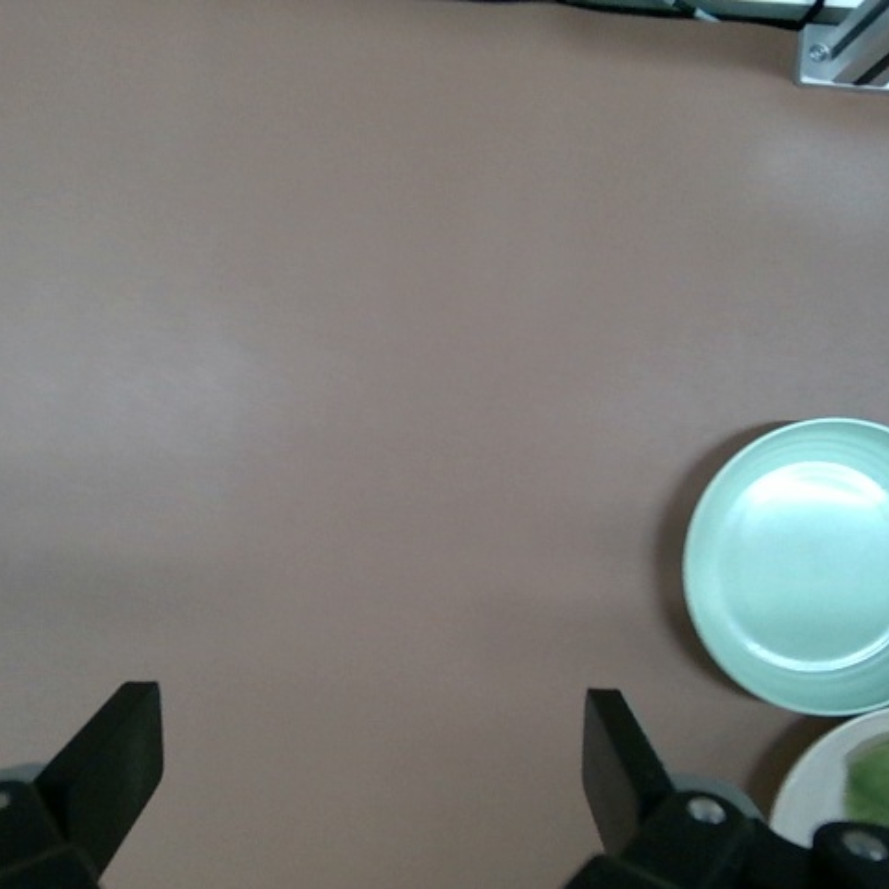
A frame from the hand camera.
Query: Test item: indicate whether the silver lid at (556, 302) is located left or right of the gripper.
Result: The camera can't see the silver lid from here.
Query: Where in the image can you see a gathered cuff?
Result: I'd need a view that shows the gathered cuff, and this one doesn't.
